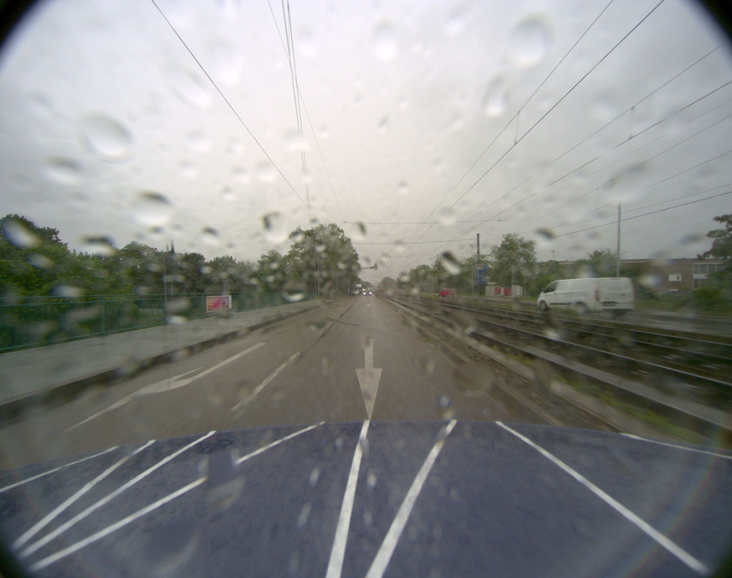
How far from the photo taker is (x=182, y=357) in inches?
261

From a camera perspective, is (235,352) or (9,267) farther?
(9,267)

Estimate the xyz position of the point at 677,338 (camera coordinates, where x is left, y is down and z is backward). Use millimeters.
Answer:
(-9102, 1379, -7547)

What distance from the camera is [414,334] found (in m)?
9.30

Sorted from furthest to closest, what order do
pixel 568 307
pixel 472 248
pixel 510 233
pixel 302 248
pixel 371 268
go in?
pixel 510 233 > pixel 371 268 > pixel 302 248 > pixel 472 248 > pixel 568 307

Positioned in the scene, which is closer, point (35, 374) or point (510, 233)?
point (35, 374)

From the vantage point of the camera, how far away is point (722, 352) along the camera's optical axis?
225 inches

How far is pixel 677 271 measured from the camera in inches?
2874

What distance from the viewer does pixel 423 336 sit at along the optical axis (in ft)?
27.1

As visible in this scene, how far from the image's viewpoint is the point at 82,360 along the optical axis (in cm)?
592

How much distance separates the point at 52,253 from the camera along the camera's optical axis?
28.9m

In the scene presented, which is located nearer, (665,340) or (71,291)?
(665,340)

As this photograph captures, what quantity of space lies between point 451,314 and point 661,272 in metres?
102

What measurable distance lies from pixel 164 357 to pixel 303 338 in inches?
151

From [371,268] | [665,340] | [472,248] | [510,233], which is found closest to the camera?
[665,340]

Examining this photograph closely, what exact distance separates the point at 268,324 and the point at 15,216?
81.4 metres

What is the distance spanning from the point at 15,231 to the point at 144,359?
85.5m

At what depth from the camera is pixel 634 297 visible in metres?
11.2

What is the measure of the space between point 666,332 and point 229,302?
62.5 feet

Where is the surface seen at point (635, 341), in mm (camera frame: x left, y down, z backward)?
(-8005, 1474, -7671)

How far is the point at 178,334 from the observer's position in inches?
369

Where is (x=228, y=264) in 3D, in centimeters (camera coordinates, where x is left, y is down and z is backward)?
(4014, -778, -7415)

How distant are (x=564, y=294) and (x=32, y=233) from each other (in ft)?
289
